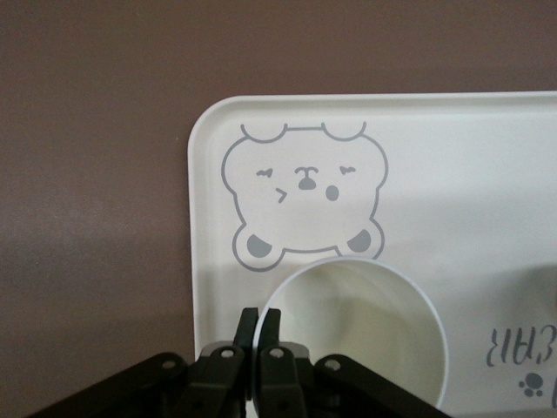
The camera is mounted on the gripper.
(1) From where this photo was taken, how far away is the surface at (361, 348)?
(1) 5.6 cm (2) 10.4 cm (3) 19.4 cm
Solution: 3
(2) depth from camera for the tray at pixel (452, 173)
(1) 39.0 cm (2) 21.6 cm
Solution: 2
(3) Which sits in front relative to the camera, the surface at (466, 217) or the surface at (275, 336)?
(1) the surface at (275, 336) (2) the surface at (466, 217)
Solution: 1
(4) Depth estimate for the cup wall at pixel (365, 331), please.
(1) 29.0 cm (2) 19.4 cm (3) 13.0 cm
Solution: 2
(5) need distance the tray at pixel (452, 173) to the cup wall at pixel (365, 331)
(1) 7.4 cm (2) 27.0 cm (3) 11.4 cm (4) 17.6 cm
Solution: 3
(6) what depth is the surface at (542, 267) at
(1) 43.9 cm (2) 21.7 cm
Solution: 2
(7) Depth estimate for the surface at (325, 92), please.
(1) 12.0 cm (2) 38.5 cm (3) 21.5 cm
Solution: 3
